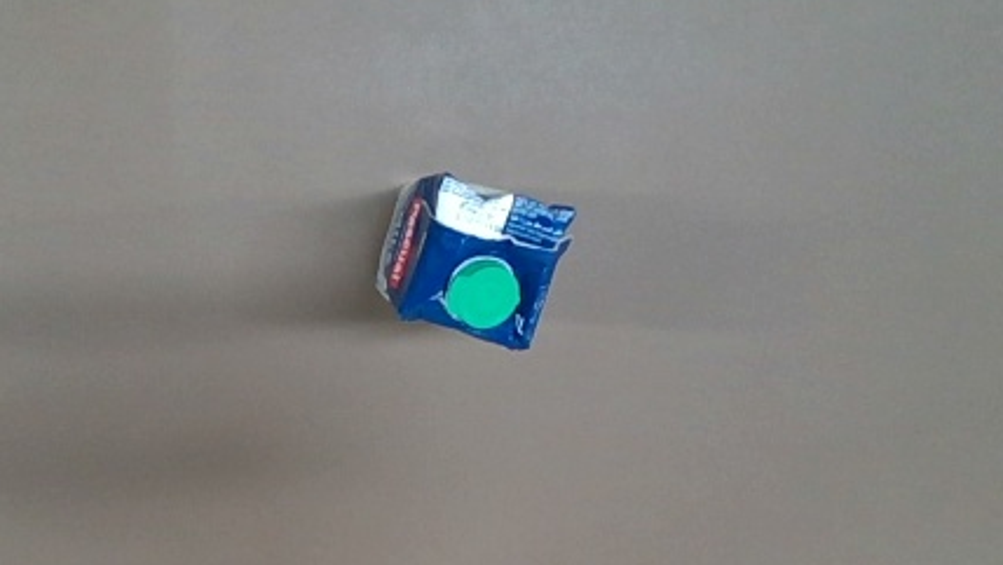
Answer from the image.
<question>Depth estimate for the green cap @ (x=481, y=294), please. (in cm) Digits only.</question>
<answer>41.4</answer>
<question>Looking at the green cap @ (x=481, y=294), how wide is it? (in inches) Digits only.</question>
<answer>1.3</answer>
